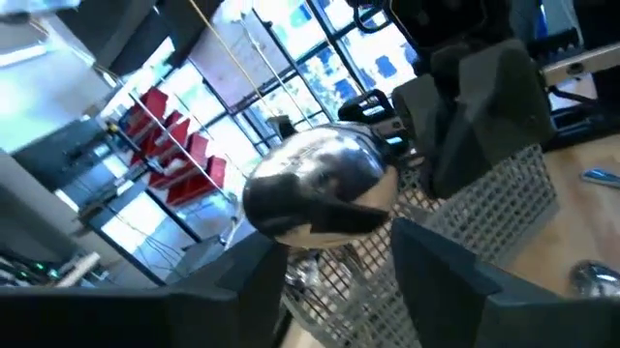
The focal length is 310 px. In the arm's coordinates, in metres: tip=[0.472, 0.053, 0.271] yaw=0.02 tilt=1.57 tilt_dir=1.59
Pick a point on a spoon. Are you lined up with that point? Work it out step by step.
Spoon: at (320, 188)
Spot straight below the gripper: (341, 231)
Error right in the image ≈ 0.006 m (measured parallel to the ground, though from here the point appears left of the landing spot)
Error up in the image ≈ -0.015 m (measured parallel to the ground, though from here the point appears above the landing spot)
Image right, in the arm's axes = (cos(yaw), sin(yaw)) = (cos(0.02), sin(0.02)) = (1.000, 0.020)
Image up, in the arm's axes = (-sin(yaw), cos(yaw)) = (-0.020, 1.000)
Move = error right × image right + error up × image up = 0.006 × (1.000, 0.020) + (-0.015) × (-0.020, 1.000) = (0.006, -0.015) m
Target = tip + move = (0.472, 0.053) + (0.006, -0.015) = (0.478, 0.038) m
Length of the move = √(0.006² + (-0.015)²) = 0.016 m
Lined up (within 0.02 m)? 0.016 < 0.02, so yes
